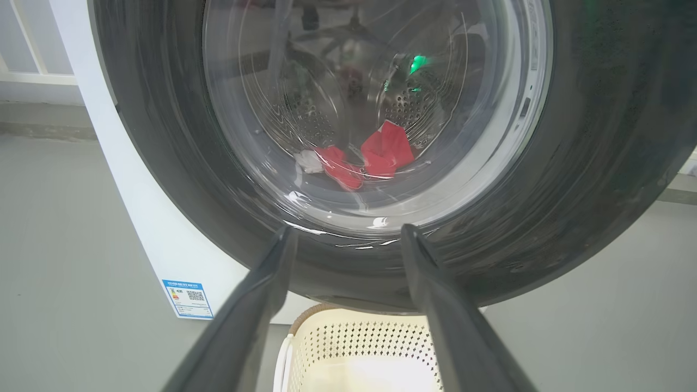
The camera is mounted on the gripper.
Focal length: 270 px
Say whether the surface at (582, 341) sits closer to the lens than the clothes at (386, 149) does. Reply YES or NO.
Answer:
NO
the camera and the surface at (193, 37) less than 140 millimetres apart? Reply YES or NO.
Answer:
NO
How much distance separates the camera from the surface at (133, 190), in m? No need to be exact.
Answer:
0.34 metres
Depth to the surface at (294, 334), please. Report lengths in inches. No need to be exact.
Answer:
15 inches
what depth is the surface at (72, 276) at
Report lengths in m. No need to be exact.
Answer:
0.56 metres
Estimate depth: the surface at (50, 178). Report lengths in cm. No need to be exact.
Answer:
82 centimetres
